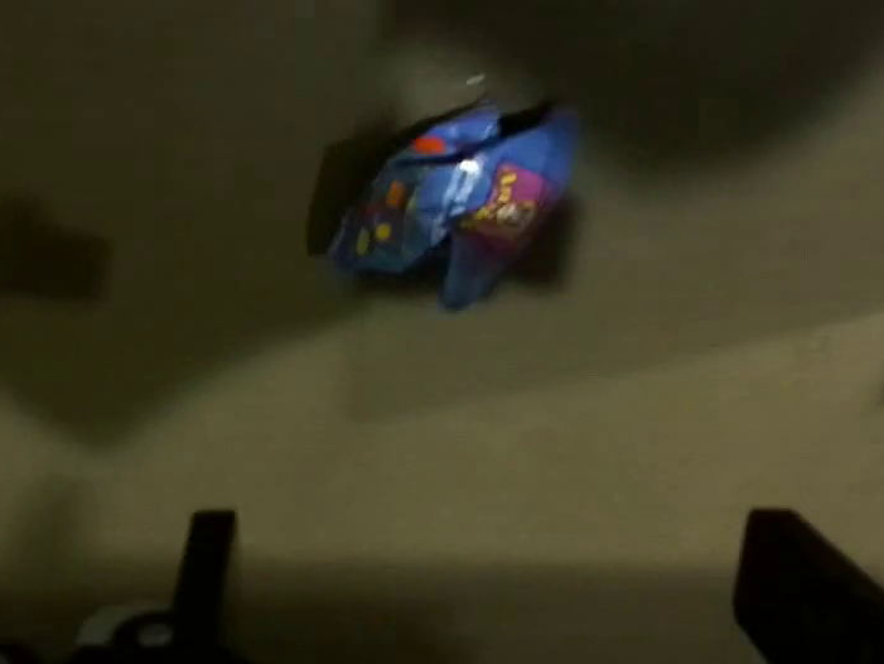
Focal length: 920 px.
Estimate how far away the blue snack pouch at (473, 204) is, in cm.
26.6
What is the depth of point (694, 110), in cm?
27.7
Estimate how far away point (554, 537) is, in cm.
39.2
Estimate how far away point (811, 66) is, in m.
0.270
